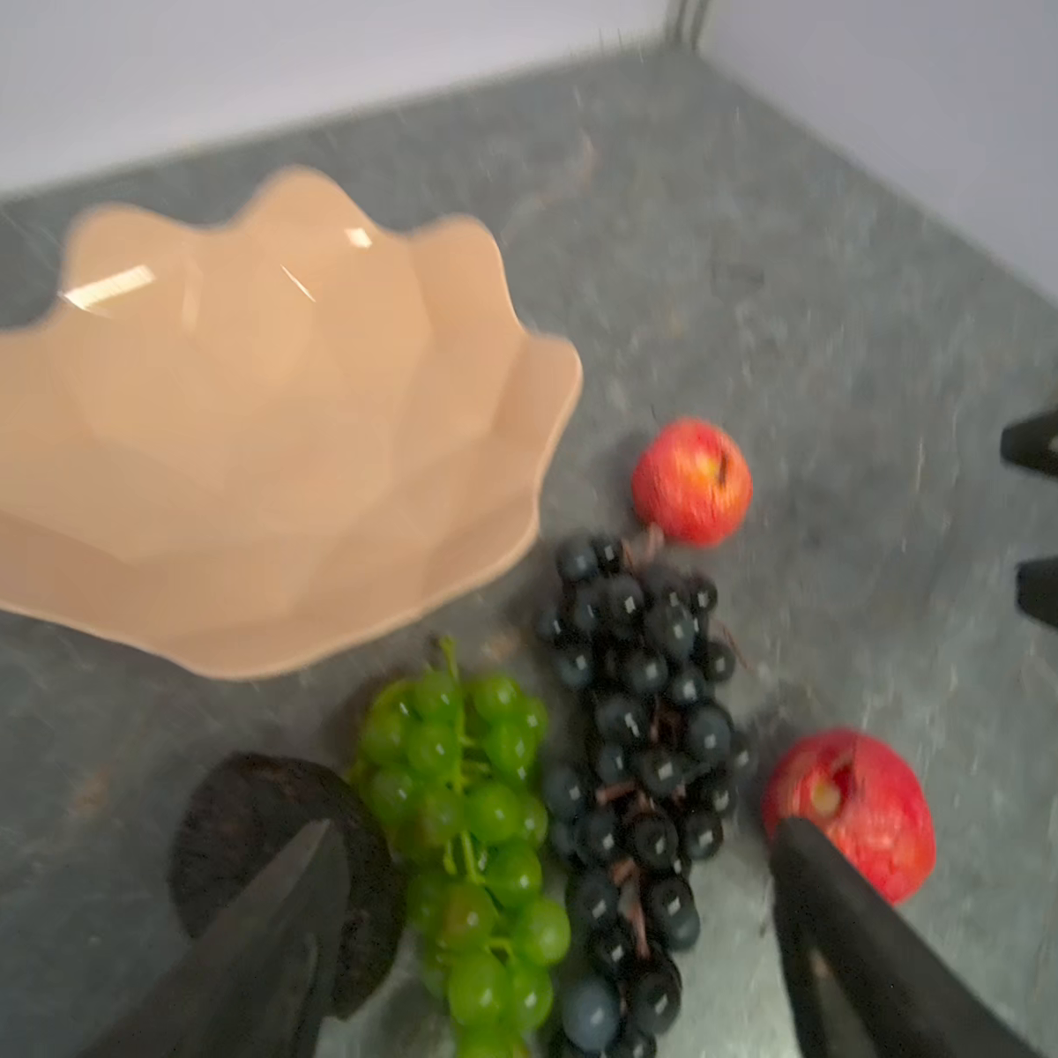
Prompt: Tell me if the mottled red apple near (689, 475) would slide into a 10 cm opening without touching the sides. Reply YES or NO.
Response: YES

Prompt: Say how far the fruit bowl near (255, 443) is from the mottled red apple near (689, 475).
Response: 218 mm

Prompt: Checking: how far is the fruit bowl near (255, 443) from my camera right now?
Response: 304 mm

